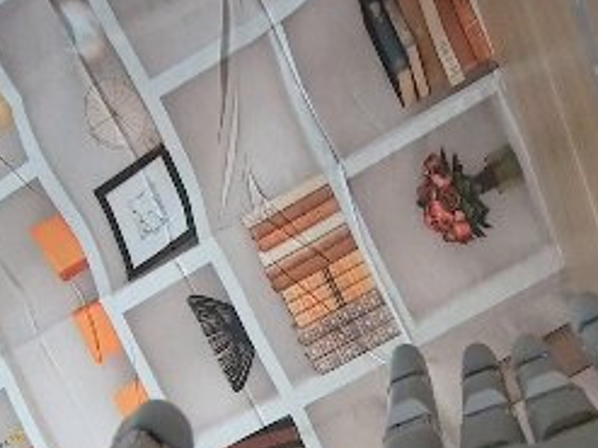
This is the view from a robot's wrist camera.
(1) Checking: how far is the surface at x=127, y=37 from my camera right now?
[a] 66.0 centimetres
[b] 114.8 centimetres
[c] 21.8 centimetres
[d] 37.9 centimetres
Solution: a
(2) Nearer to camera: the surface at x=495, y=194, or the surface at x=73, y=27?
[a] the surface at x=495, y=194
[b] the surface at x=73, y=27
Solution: a
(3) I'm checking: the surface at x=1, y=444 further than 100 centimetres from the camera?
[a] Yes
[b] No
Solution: b
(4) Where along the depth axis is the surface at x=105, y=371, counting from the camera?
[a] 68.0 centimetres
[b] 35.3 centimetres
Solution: a
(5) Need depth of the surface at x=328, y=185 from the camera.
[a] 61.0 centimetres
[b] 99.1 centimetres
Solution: a
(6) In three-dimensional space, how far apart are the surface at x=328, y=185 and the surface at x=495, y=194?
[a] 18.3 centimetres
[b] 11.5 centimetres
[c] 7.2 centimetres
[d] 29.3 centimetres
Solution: a
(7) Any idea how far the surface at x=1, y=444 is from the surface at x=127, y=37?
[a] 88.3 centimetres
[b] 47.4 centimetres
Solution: b
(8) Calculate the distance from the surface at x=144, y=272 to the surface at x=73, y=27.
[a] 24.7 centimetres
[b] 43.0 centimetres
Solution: a
